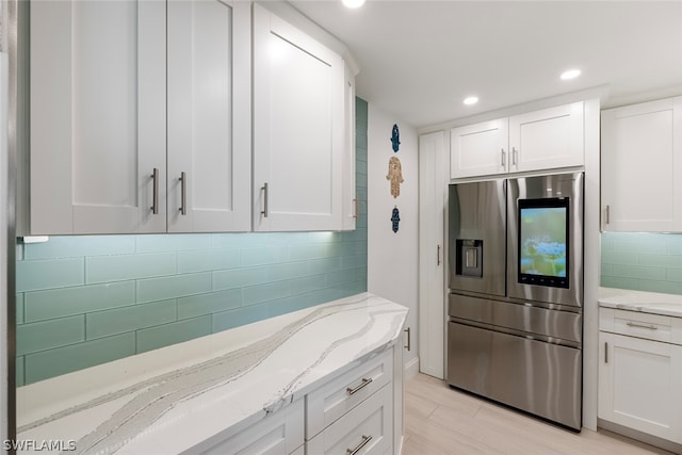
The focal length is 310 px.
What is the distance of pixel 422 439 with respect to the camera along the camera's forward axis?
2.17m

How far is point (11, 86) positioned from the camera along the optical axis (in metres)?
0.55

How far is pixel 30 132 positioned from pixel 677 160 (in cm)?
346

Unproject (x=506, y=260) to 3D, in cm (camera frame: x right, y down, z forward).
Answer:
(136, 27, 250)

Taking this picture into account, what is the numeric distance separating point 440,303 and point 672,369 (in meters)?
1.56

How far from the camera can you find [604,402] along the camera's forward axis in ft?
7.25

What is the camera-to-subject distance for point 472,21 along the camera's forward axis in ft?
4.88

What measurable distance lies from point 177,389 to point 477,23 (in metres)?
2.02

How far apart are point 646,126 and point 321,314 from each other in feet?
9.10

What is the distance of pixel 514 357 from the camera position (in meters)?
2.48

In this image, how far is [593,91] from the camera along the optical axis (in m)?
2.21

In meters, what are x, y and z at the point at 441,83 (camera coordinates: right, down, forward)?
(0.71, -1.02, 2.16)

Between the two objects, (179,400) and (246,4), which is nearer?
(179,400)

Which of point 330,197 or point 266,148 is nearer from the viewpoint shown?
point 266,148

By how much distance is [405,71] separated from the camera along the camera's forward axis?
199cm

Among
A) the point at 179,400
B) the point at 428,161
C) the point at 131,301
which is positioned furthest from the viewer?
the point at 428,161

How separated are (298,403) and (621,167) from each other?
2895 millimetres

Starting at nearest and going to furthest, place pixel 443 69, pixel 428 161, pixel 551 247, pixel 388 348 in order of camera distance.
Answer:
pixel 388 348, pixel 443 69, pixel 551 247, pixel 428 161

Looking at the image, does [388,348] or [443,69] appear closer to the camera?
[388,348]

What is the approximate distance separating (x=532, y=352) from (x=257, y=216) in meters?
2.40

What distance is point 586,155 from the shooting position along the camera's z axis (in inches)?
88.8

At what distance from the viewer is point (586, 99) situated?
2.25 meters

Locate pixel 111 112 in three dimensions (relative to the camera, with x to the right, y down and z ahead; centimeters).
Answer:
(-65, -33, 87)
